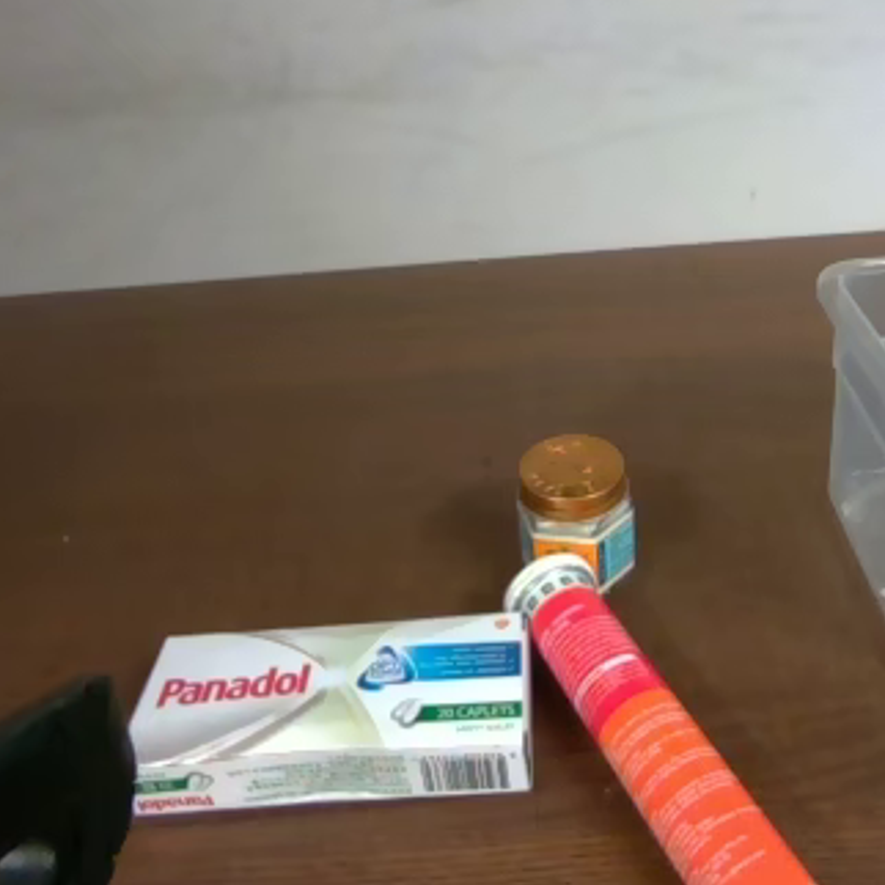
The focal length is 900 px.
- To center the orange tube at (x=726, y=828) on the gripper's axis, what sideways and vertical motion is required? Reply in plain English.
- Aligning the claw with the orange tube at (x=726, y=828) in the gripper's own frame takes 4.2 centimetres to the right and 12.4 centimetres down.
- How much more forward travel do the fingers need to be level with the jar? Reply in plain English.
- I'd say 19.7 centimetres.
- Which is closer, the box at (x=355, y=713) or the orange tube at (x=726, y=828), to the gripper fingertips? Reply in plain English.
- It would be the orange tube.
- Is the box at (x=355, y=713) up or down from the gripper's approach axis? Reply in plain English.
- For pointing at the box at (x=355, y=713), the required vertical shift in gripper coordinates is down.
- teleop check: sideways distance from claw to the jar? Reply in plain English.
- 0.4 centimetres to the right to line up with the jar.
